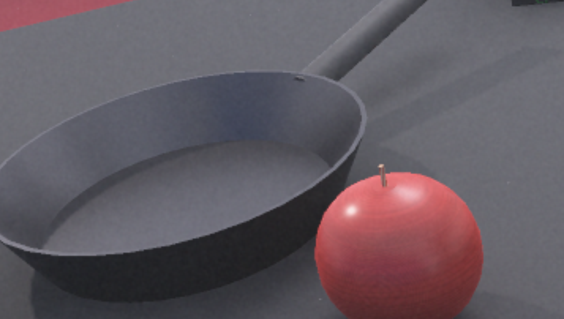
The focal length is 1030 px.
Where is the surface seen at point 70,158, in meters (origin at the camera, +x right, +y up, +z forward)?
(-0.145, 0.000, 0.698)

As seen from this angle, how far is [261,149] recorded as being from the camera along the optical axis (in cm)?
69.7

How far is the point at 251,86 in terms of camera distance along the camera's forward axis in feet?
2.349

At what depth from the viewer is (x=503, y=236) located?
547mm

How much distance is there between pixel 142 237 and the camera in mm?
617

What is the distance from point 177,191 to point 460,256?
10.02 inches

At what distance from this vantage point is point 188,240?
51.7 centimetres

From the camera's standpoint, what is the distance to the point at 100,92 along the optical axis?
0.883m

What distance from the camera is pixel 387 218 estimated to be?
1.488 ft

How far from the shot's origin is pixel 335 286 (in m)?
0.466

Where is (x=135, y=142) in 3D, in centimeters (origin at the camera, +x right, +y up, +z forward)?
(-10.4, 1.2, 72.2)

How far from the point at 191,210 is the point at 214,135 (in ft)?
0.331

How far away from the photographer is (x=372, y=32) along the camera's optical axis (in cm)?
72.1

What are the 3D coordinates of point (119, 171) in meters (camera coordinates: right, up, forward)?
(-0.113, -0.008, 0.712)
